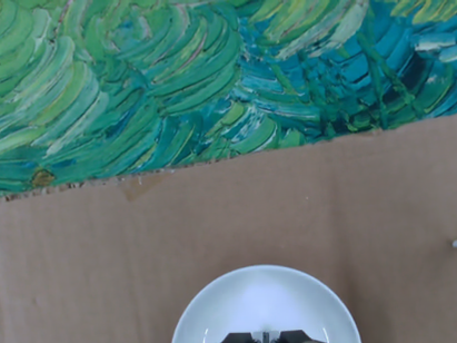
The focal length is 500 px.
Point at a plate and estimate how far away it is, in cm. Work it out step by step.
Position in the image: (266, 306)
Edges: (183, 314), (346, 306)
Apparent span = √((346 − 183)² + (314 − 306)²) = 163 px
Physical span ≈ 8.8 cm
Depth = focal length × physical span ÷ apparent span = 500 × 8.8 ÷ 163 = 27.0 cm
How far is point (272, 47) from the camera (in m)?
0.29
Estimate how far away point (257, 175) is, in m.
0.29
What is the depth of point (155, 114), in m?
0.29
